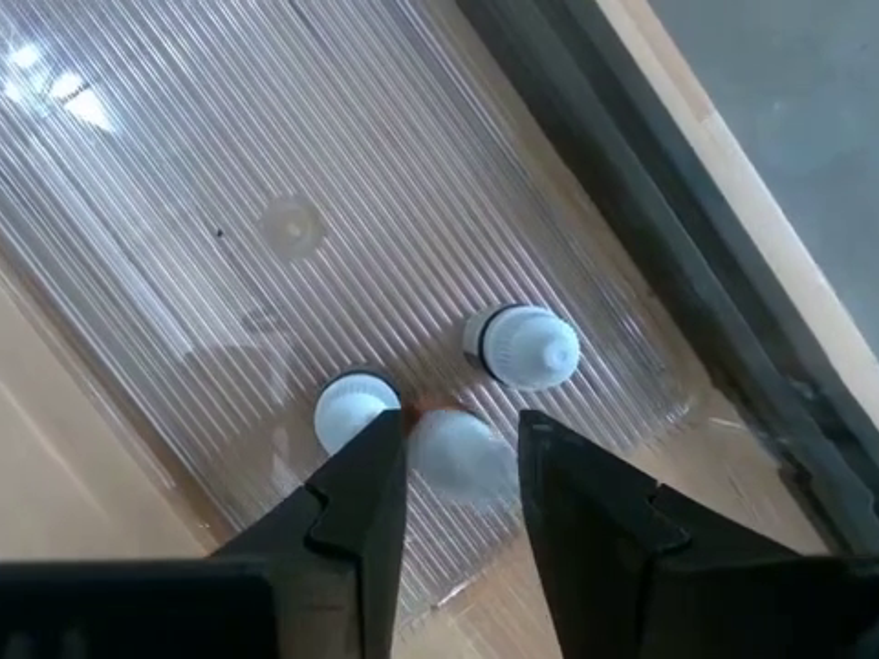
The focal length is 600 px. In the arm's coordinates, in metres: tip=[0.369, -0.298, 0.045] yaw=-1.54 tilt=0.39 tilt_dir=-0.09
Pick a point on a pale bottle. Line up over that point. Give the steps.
Pale bottle: at (455, 451)
Going straight down, the gripper lands at: (438, 410)
Offset right in the image ~ 0.004 m
Offset up in the image ~ -0.009 m
Image right, in the arm's axes = (cos(yaw), sin(yaw)) = (cos(-1.54), sin(-1.54)) = (0.031, -1.000)
Image up, in the arm's axes = (-sin(yaw), cos(yaw)) = (1.000, 0.031)
Move = offset right * image right + offset up * image up = 0.004 * (0.031, -1.000) + (-0.009) * (1.000, 0.031) = (-0.009, -0.004) m
Target = tip + move = (0.369, -0.298) + (-0.009, -0.004) = (0.360, -0.302) m
Length of the move = sqrt((-0.009)**2 + (-0.004)**2) = 0.010 m
Lined up already (within 0.02 m)? 0.010 < 0.02, so yes
